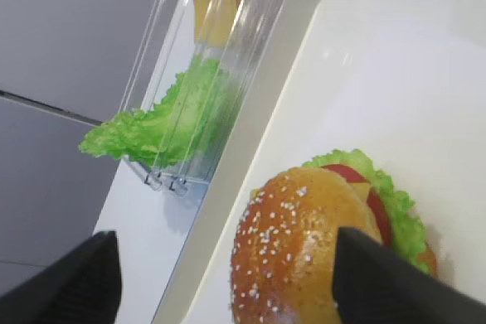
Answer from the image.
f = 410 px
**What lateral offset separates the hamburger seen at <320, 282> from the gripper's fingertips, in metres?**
About 0.036 m to the right, I think.

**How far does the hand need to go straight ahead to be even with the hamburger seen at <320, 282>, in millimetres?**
The hamburger seen at <320, 282> is 25 mm ahead.

